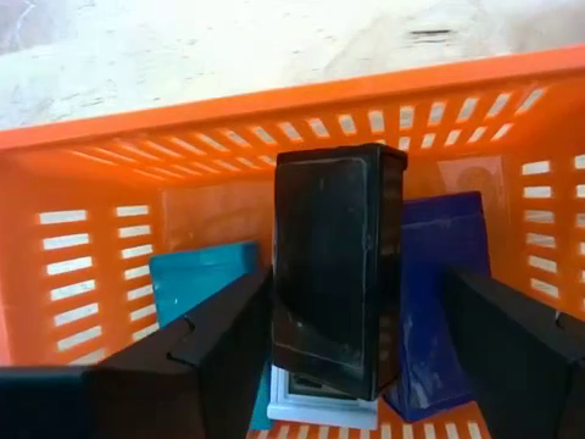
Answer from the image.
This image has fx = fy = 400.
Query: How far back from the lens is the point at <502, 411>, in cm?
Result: 7.4 centimeters.
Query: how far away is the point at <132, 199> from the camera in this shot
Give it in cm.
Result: 14.2 centimeters.
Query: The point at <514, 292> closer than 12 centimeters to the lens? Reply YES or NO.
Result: YES.
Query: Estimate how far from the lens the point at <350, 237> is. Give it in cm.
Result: 10.1 centimeters.
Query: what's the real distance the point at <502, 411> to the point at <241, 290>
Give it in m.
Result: 0.058 meters.
